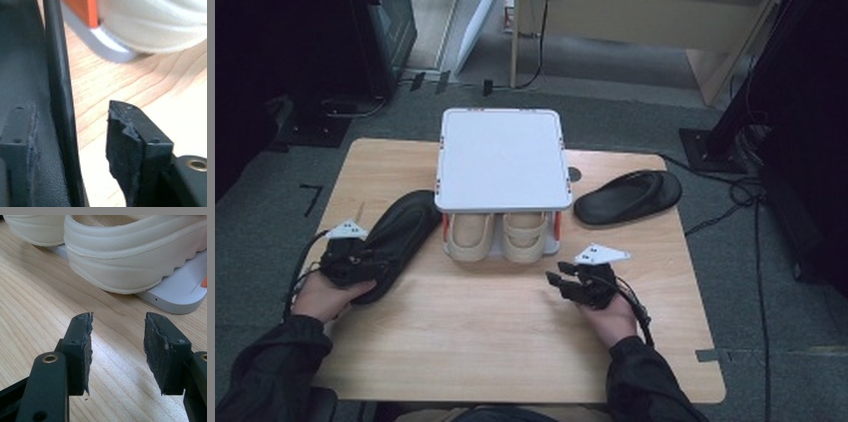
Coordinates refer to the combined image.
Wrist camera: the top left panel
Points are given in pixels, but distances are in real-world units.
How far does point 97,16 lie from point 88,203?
12.4 cm

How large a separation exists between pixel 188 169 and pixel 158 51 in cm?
12.5

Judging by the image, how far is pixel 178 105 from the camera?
20.3cm

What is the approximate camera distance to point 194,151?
188mm

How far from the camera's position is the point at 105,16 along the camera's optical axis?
18.6 cm

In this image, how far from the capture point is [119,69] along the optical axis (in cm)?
19.9

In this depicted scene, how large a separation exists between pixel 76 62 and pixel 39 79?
1.29 inches

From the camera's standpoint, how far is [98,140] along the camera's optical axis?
0.162 m

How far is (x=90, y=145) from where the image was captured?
158mm

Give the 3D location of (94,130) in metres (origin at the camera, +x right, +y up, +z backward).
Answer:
(-0.006, -0.017, -0.165)

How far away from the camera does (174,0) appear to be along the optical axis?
0.163 m

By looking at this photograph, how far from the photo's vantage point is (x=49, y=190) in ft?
0.401

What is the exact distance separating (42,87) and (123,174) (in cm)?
8.9

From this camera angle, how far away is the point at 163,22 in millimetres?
170

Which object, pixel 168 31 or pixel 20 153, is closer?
pixel 20 153

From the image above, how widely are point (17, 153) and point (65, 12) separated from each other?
0.491 ft

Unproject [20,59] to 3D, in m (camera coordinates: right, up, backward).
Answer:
(-0.053, 0.028, -0.165)

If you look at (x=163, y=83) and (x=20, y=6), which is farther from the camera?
(x=163, y=83)

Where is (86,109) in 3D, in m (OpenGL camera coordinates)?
(-0.011, -0.004, -0.170)

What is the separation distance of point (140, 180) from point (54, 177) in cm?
6.0

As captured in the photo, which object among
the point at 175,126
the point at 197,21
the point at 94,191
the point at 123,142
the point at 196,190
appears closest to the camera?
the point at 196,190

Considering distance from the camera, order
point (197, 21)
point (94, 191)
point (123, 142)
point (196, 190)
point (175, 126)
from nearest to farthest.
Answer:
point (196, 190), point (123, 142), point (94, 191), point (197, 21), point (175, 126)

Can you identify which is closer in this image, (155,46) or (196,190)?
(196,190)
